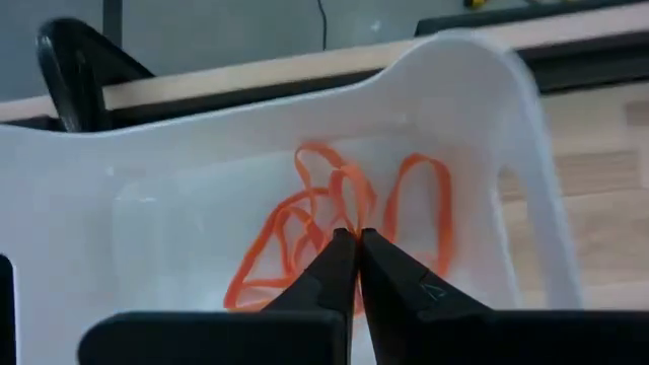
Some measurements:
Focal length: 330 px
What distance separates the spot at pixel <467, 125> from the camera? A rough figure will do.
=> About 5 inches
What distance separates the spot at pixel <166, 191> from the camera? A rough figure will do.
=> About 7 inches
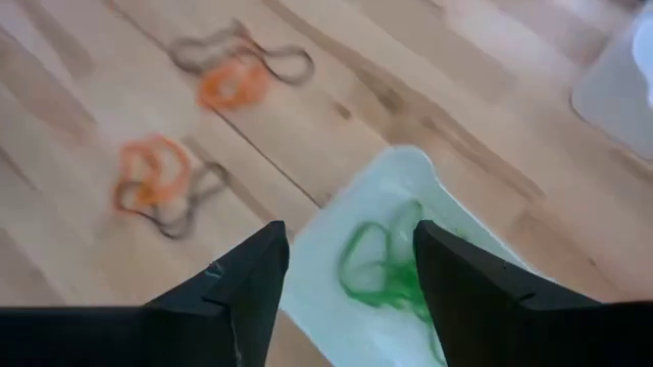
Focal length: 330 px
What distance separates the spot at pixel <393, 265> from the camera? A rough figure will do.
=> About 11 inches
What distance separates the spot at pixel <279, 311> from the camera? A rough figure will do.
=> About 11 inches
